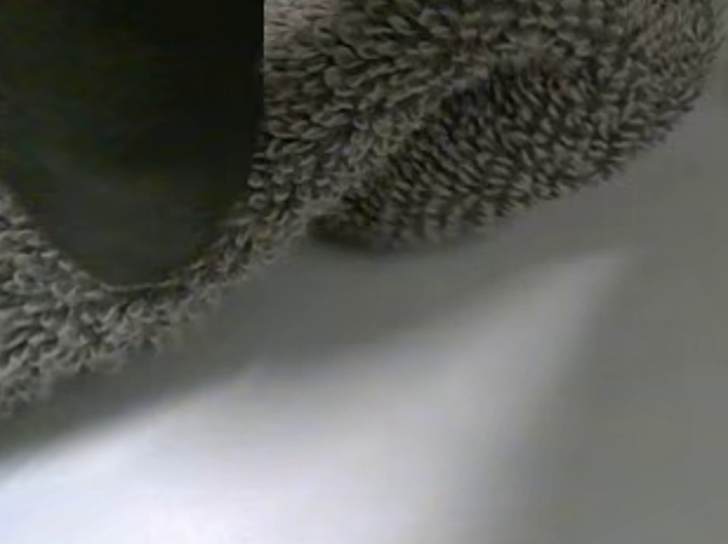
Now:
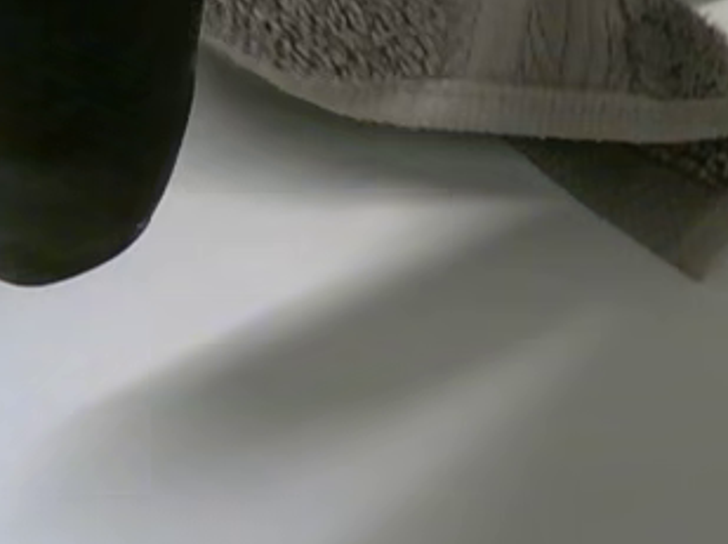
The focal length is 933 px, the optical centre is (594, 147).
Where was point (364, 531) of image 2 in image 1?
out of view
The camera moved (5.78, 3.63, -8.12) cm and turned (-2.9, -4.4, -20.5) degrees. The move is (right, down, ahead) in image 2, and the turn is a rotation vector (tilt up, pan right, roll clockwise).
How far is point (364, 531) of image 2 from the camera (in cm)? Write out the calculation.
Same point in image 1: out of view, so can't triangulate
Depth by eye ≈ 22.2 cm
